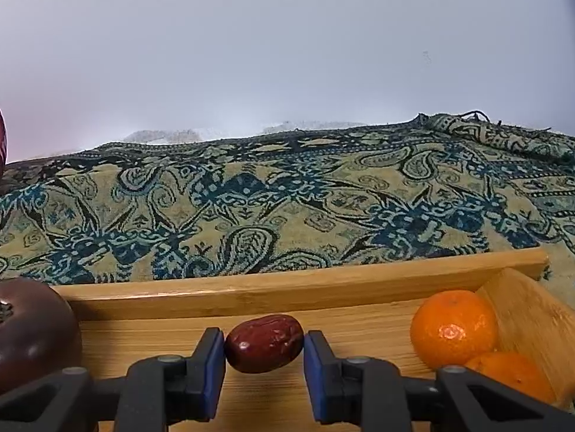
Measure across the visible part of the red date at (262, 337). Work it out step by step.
Real span ≈ 1.9 cm
Endpoints: (257, 318), (271, 371)
Apparent span = √((271 - 257)² + (371 - 318)²) = 55 px
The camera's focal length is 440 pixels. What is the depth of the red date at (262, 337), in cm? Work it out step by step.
Depth = focal length · real span / apparent span = 440 · 1.9 / 55 = 15.2 cm
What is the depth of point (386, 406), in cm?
7.5
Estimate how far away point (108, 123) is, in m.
0.54
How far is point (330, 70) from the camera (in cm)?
49.1
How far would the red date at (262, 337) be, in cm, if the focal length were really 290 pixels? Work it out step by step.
Depth = focal length · real span / apparent span = 290 · 1.9 / 55 = 10.0 cm
